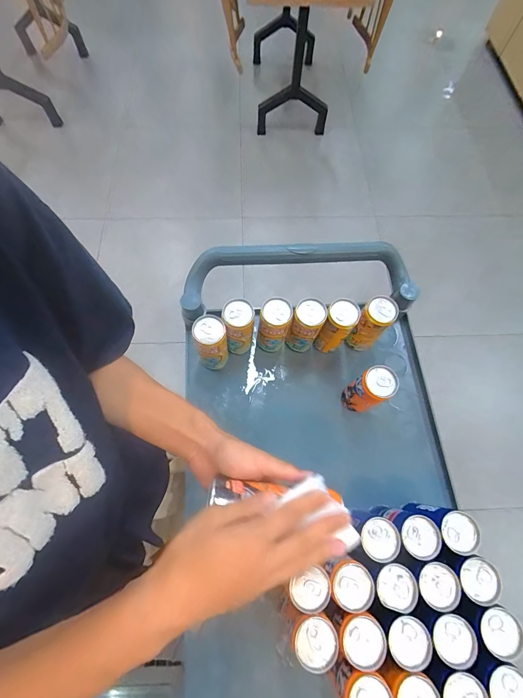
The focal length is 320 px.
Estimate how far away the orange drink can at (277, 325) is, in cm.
61.5
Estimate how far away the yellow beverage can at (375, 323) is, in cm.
63.4
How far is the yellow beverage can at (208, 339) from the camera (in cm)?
60.2
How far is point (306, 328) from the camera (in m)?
0.590
